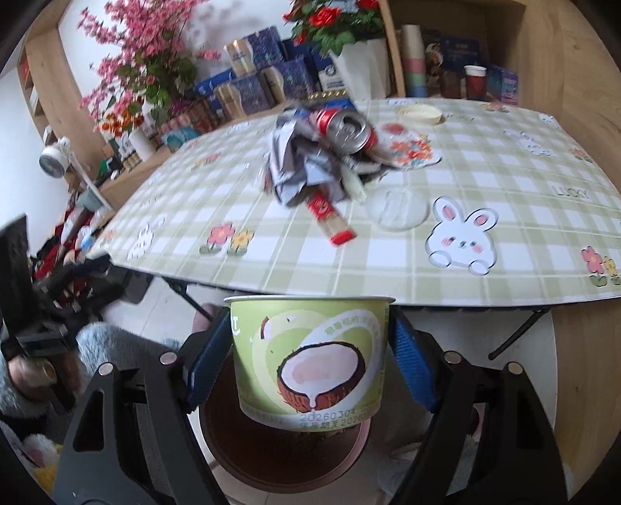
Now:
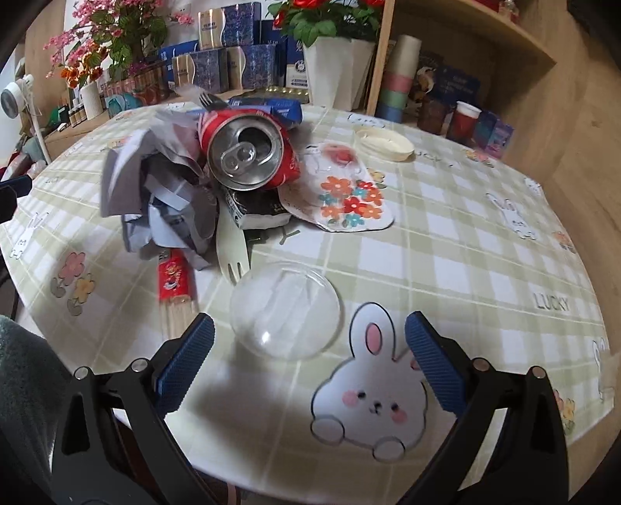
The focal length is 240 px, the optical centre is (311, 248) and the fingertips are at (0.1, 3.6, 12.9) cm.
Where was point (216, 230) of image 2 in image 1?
[342, 177]
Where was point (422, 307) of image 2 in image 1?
[472, 197]
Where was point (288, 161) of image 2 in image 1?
[371, 132]
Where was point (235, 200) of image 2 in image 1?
[349, 158]
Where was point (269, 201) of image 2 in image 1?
[365, 159]
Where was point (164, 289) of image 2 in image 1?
[319, 214]
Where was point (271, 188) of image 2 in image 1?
[365, 150]
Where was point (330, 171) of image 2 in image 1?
[392, 139]
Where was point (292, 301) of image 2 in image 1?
[398, 204]
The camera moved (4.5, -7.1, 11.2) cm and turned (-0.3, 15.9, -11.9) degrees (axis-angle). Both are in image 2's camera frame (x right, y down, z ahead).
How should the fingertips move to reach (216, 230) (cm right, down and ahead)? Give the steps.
Same point in image 1: (342, 177)
Lens distortion: too large to triangulate
Depth by eye ~ 17.2 cm
Right of the camera ~ -7.2 cm
Down from the camera ~ -1.4 cm
Offset = (right, down, depth) - fingertips = (-7.2, -1.4, 17.2) - (0.1, 3.6, 12.9) = (-7.3, -5.0, 4.3) cm
Is that point where the fingertips would close? no
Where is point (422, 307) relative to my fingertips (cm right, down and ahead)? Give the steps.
Same point in image 1: (472, 197)
Lens distortion: too large to triangulate
Depth by eye ~ 15.4 cm
Right of the camera ~ 7.9 cm
Down from the camera ~ 4.2 cm
Offset = (right, down, depth) - fingertips = (7.9, 4.2, 15.4) - (0.1, 3.6, 12.9) = (7.8, 0.6, 2.5) cm
Is that point where the fingertips would close? no
